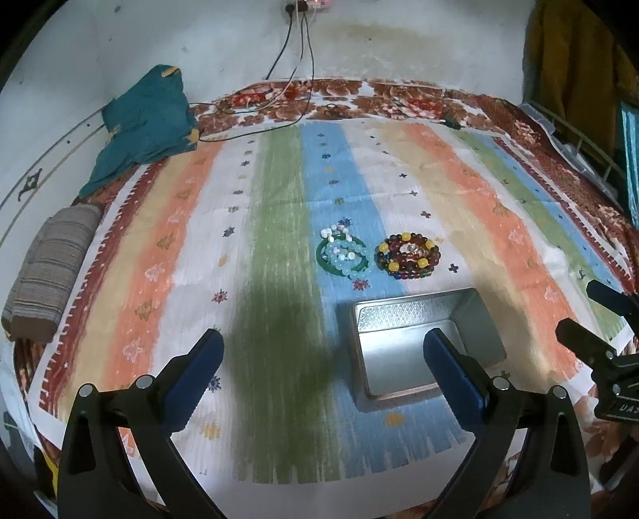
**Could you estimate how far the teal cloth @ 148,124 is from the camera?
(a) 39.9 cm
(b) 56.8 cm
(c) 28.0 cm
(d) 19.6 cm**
(b)

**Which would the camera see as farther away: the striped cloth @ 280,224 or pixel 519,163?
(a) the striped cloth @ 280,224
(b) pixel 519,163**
(b)

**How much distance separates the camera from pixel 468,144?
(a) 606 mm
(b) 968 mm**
(a)

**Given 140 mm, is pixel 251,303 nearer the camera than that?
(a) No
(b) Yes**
(a)

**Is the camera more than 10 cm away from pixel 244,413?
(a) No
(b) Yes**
(b)

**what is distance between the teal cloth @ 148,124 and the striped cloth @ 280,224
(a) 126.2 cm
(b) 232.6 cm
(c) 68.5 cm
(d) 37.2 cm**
(c)

